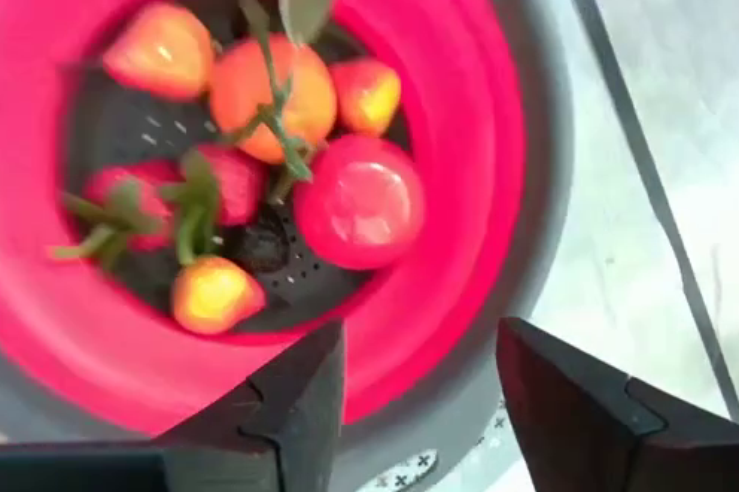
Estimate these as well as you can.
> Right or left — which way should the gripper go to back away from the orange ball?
right
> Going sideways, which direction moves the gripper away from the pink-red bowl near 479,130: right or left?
left
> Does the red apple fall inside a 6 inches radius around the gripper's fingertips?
yes
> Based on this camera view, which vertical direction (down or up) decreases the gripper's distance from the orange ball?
up
